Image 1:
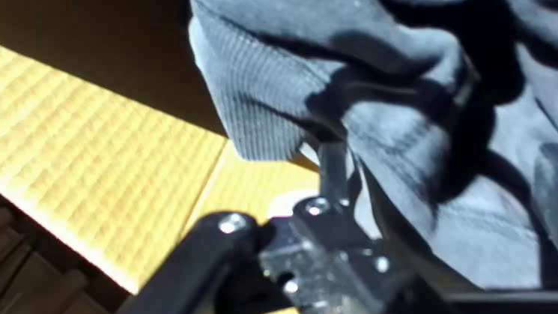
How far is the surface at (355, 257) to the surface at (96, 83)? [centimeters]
19
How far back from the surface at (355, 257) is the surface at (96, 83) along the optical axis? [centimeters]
16
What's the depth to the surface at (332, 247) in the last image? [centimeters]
10
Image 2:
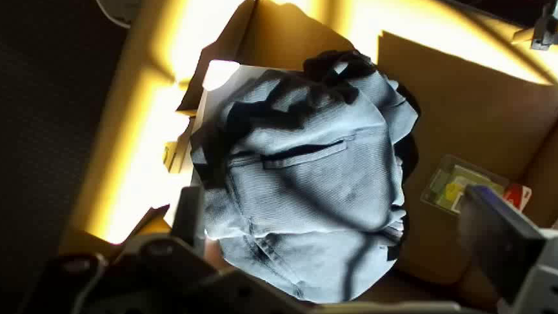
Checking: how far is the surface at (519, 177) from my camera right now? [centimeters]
86
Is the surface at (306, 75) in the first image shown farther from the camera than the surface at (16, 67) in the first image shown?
no
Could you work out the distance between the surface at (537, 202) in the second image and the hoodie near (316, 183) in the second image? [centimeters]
43
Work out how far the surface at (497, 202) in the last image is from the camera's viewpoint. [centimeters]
15
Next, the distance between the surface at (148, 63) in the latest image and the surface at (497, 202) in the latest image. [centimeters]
60
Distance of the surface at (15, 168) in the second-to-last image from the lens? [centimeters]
21
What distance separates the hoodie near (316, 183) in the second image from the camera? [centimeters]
66
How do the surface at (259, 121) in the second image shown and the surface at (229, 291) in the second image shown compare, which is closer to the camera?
surface at (229, 291) in the second image shown
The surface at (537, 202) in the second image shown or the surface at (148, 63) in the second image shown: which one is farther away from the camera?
surface at (537, 202) in the second image shown
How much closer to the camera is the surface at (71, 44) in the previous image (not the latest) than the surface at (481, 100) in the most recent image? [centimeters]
57
